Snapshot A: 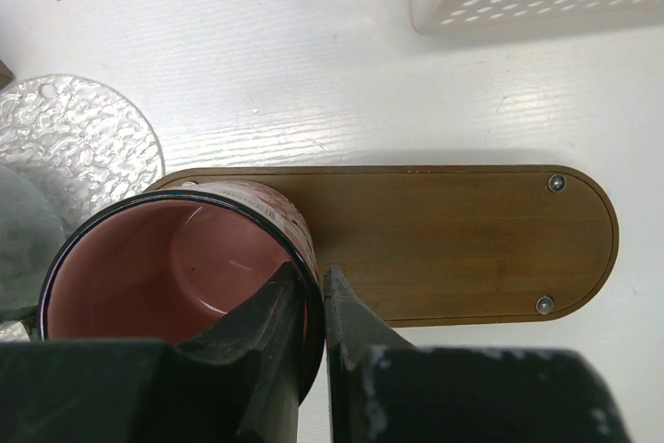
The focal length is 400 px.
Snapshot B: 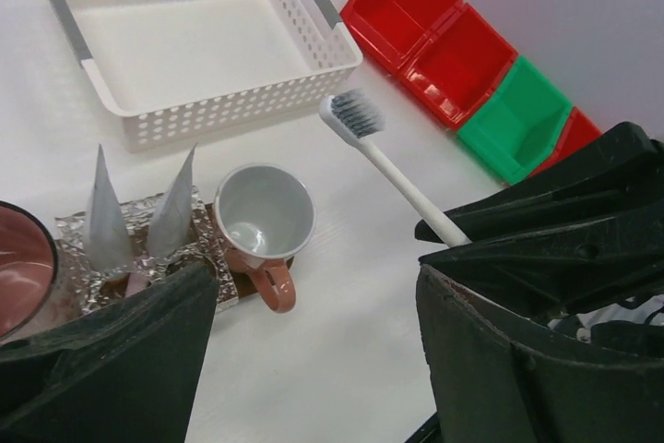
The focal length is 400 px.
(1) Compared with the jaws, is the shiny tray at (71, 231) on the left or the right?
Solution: left
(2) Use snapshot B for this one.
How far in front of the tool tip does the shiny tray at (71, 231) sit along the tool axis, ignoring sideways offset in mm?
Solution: 87 mm
